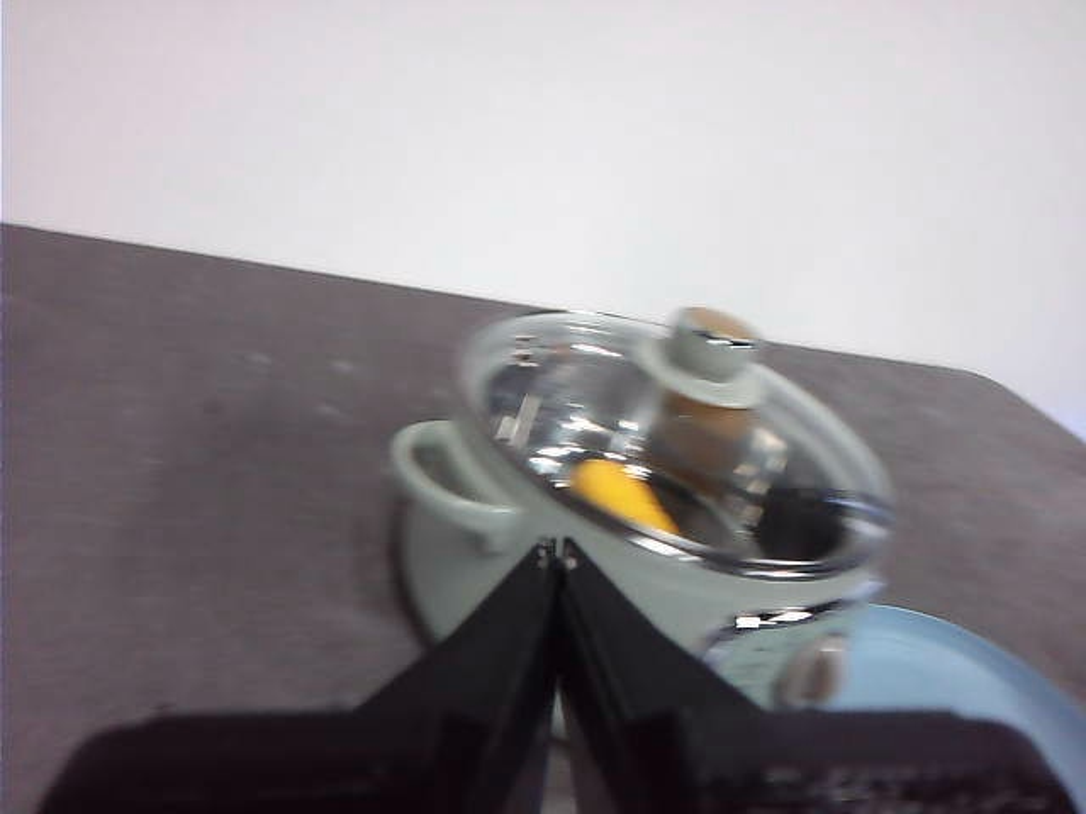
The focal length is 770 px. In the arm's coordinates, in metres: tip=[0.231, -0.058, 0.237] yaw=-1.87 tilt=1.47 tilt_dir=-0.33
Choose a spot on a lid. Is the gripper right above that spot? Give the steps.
Lid: pixel (706, 487)
Spot straight below the gripper: below the image
Error right in the image: about 0.140 m
Error up in the image: about 0.300 m
Image right, in the arm's axes = (cos(yaw), sin(yaw)) = (cos(-1.87), sin(-1.87)) = (-0.295, -0.956)
Image up, in the arm's axes = (-sin(yaw), cos(yaw)) = (0.956, -0.295)
Move = error right * image right + error up * image up = 0.140 * (-0.295, -0.956) + 0.300 * (0.956, -0.295) = (0.245, -0.222) m
New position = tip + move = (0.231, -0.058) + (0.245, -0.222) = (0.476, -0.280) m
Distance to move = sqrt(0.245^2 + (-0.222)^2) = 0.331 m
Lined up (within 0.02 m)? 0.331 >= 0.02, so no
